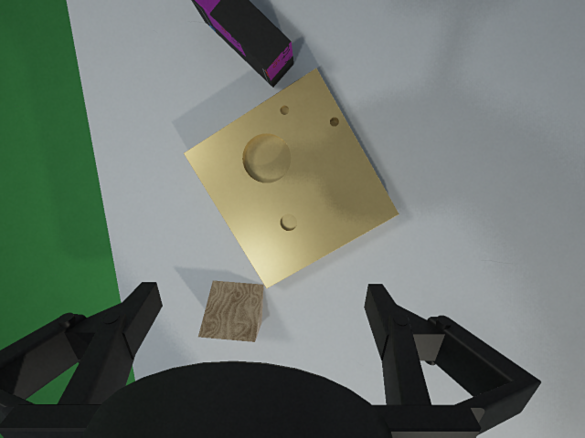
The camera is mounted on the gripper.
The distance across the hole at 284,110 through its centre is 0.8 centimeters.
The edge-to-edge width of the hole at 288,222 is 1.6 centimeters.
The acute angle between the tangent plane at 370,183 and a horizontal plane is 0 degrees.
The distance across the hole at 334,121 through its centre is 0.8 centimeters.
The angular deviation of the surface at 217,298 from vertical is 48 degrees.
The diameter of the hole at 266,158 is 4.6 centimeters.
